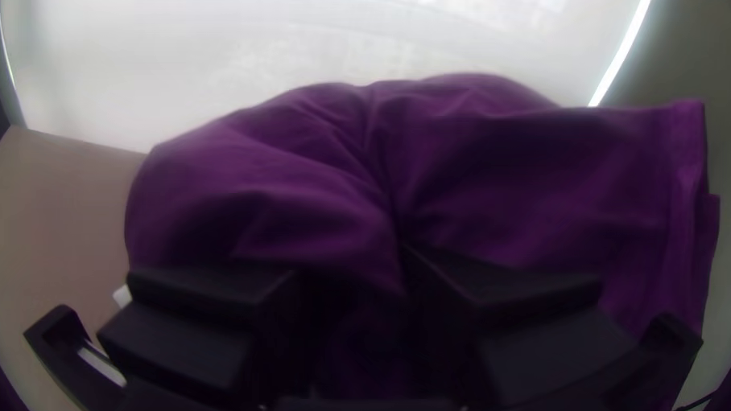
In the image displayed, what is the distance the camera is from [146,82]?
1.389 feet

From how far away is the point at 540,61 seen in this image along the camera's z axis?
0.40 m

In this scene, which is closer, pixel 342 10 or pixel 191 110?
pixel 342 10

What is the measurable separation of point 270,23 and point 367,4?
17.3 centimetres

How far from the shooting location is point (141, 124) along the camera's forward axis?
0.38 metres

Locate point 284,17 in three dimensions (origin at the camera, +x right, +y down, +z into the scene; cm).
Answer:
(-14.3, -32.0, 38.1)

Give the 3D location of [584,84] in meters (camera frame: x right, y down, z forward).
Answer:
(0.459, -0.235, 0.399)

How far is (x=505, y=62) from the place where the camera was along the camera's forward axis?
41.7 centimetres

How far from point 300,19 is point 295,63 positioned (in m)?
0.08

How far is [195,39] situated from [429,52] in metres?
0.45

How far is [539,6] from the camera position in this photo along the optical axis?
31.4 centimetres

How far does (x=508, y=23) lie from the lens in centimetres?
35.6

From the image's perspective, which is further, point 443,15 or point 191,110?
point 191,110

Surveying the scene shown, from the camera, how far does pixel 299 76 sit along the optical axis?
17.92 inches

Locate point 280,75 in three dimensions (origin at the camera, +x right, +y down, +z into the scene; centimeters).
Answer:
(-15.8, -23.6, 45.0)

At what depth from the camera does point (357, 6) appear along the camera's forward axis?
0.38m

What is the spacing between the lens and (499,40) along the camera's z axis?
387mm

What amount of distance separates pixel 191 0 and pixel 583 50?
2.532ft

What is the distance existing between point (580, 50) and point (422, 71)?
33.8 cm

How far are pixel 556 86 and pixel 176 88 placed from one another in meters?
0.79
